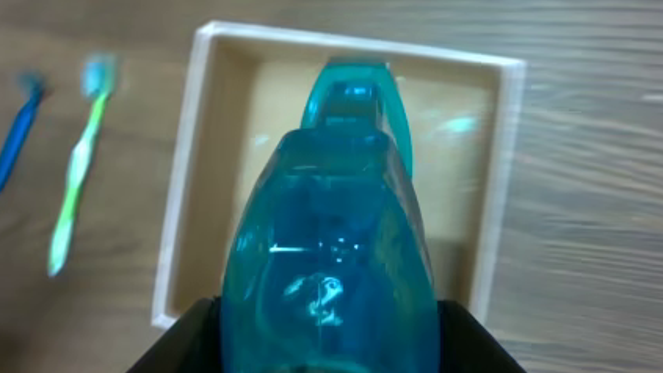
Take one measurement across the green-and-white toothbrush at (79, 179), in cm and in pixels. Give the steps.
Real span ≈ 18.9 cm
Opposite edges: (62, 269), (104, 55)
Span in pixels = √((104 − 62)² + (269 − 55)²) = 218 px
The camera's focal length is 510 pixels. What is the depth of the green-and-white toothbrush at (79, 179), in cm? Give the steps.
Depth = focal length × real span ÷ span in pixels = 510 × 18.9 ÷ 218 = 44.2 cm
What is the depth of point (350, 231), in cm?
8.3
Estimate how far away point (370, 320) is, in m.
0.078
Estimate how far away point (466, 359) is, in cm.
7.3
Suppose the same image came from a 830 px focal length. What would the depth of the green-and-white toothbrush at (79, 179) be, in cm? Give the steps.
Depth = focal length × real span ÷ span in pixels = 830 × 18.9 ÷ 218 = 72.0 cm
